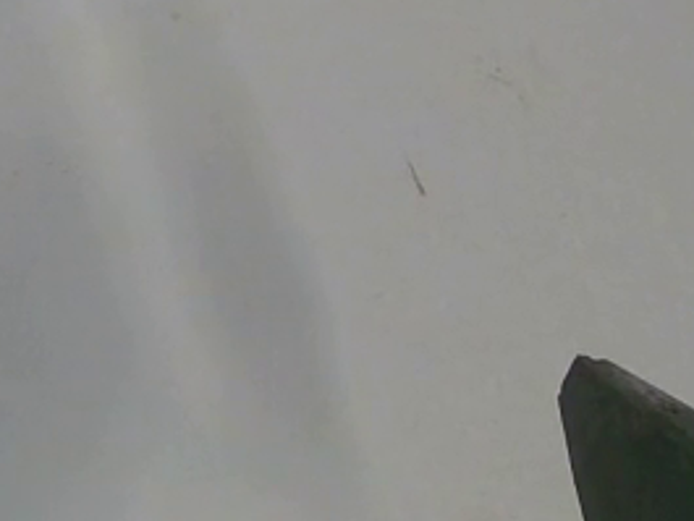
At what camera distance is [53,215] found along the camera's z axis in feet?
0.87

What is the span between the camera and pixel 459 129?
0.30m

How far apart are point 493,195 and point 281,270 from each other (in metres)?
0.07

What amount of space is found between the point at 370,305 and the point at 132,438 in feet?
0.24

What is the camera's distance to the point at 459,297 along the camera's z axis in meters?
0.29

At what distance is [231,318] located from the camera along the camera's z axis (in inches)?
10.90

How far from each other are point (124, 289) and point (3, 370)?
3.8 cm

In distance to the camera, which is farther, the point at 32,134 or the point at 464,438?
the point at 464,438

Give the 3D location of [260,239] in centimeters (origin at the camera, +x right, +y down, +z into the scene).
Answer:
(-2.4, -0.6, 28.0)

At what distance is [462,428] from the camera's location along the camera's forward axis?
291mm

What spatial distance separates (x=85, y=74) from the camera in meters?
0.27

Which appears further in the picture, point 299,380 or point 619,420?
point 299,380

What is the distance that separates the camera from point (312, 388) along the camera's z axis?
281mm

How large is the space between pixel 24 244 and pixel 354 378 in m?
0.10

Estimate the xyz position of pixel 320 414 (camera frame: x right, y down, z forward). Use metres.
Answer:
(-0.007, 0.042, 0.282)

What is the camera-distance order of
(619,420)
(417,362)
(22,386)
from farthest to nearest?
(417,362)
(22,386)
(619,420)

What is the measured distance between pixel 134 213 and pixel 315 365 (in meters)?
0.06

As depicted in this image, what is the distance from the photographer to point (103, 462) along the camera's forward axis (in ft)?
0.87

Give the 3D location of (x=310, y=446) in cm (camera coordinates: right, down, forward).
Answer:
(-1.0, 5.1, 28.0)

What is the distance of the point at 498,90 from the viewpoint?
0.30 meters

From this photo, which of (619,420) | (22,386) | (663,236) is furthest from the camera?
(663,236)

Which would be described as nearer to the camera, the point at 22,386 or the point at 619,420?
the point at 619,420
